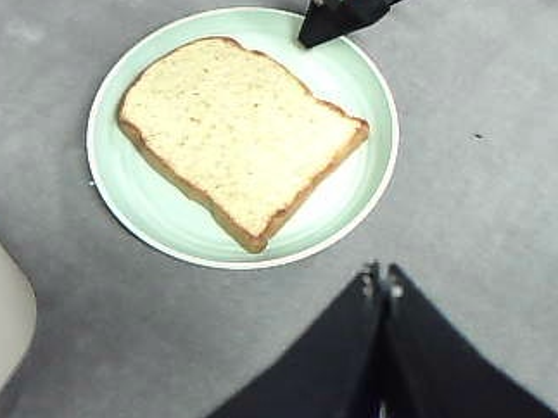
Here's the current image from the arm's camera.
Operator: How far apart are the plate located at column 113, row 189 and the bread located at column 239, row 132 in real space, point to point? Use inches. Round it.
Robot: Roughly 3 inches.
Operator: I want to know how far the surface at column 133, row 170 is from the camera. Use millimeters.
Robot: Close to 525 millimeters.
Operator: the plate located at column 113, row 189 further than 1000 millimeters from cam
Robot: No
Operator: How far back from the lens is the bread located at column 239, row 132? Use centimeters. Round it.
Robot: The bread located at column 239, row 132 sits about 53 centimeters away.
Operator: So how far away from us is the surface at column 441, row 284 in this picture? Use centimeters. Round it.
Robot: Roughly 49 centimeters.
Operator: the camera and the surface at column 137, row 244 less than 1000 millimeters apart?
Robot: Yes
